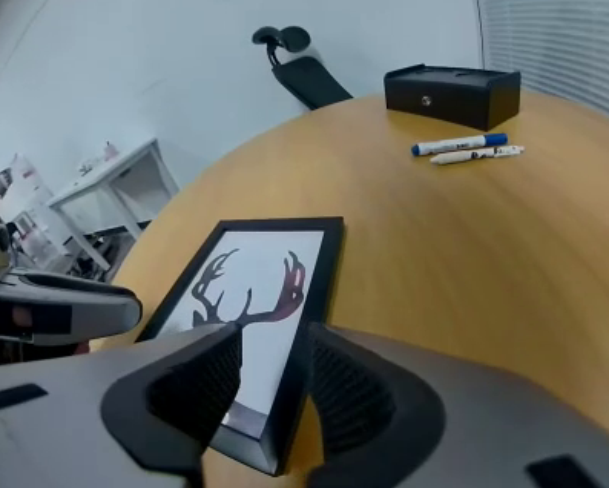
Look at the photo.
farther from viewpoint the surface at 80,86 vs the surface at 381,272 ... The surface at 80,86
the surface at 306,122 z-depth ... 57.5 centimeters
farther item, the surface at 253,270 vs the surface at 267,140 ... The surface at 267,140
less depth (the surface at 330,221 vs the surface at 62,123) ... The surface at 330,221
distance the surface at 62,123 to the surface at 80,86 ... 52.4 centimeters
